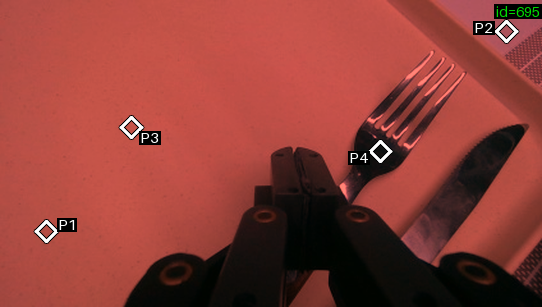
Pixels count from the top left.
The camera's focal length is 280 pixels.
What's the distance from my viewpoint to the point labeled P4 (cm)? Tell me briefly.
That's 12.4 cm.
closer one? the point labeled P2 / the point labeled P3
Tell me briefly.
The point labeled P3, I think.
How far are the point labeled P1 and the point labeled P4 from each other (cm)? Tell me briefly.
I'd say 13.4 cm.
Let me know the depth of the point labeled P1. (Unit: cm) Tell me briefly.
Maybe 9.7 cm.
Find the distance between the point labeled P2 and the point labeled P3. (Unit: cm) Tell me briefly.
It comes to 22.1 cm.
